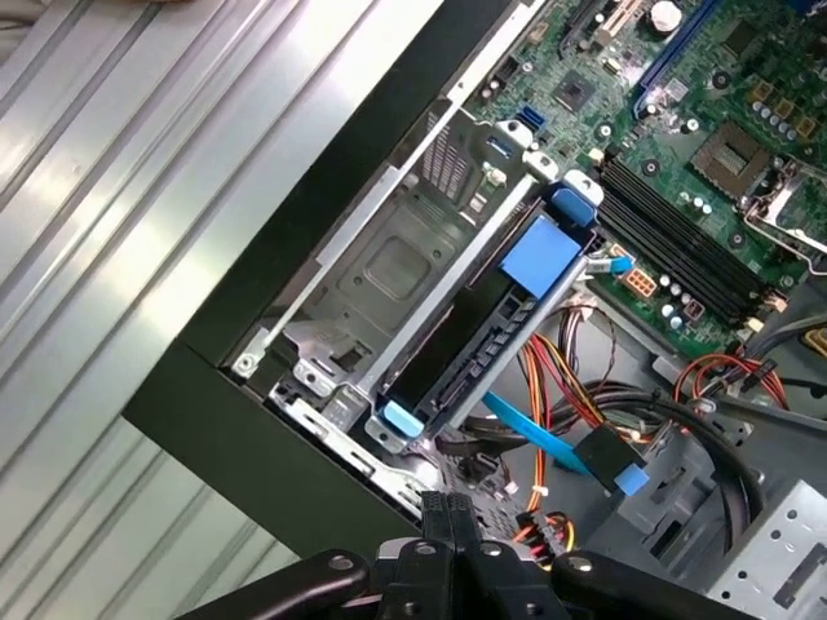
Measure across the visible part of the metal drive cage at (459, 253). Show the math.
Real size ≈ 13.6 cm
Opposite edges: (320, 439), (535, 153)
Apparent size = √((535 - 320)² + (439 - 153)²) = 358 px
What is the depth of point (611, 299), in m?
0.346
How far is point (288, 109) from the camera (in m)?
0.354
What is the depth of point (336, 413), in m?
0.201
